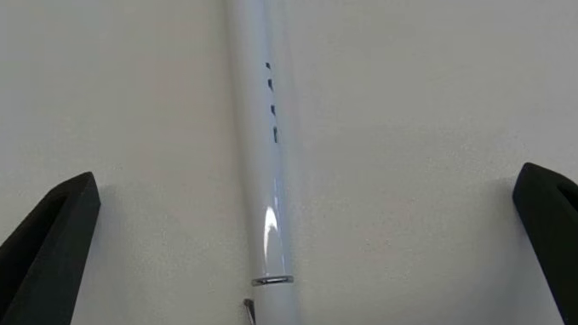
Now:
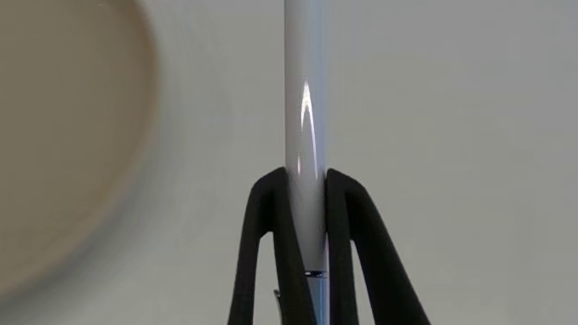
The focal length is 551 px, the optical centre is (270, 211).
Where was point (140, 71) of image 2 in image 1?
out of view
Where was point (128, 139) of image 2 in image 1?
out of view
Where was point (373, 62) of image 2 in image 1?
out of view
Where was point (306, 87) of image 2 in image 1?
moved
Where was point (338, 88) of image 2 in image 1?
out of view
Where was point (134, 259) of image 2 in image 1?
out of view
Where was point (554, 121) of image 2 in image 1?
out of view
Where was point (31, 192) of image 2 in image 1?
out of view
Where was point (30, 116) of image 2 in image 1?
out of view
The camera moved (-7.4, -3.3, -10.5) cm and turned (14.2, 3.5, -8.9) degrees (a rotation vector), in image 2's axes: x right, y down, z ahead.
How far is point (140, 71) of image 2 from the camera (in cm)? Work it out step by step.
Match in image 1: out of view, so can't triangulate
Depth by eye: about 25.6 cm
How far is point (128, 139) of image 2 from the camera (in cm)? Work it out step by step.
Match in image 1: out of view, so can't triangulate
Depth by eye: about 24.4 cm
